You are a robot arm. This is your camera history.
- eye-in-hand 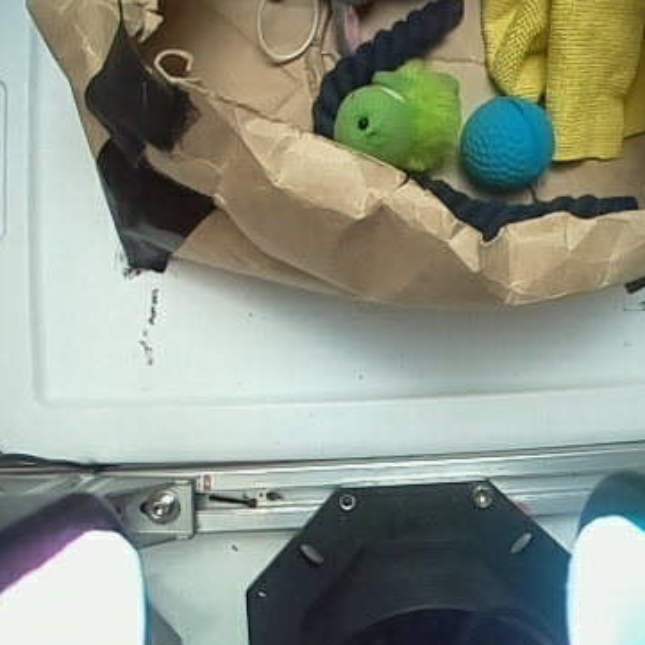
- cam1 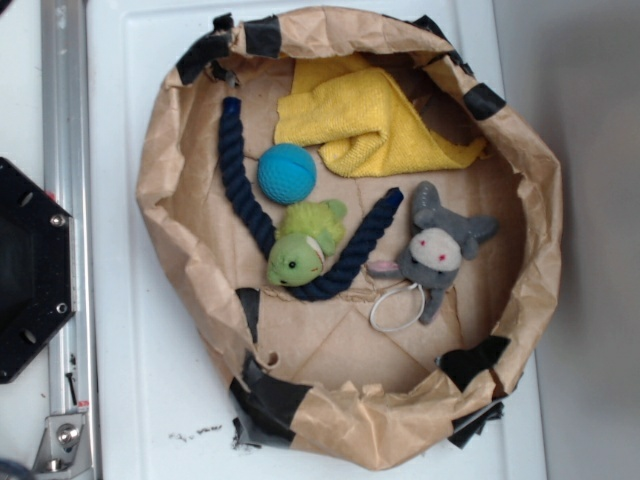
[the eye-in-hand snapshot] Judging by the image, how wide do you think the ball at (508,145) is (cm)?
4.0

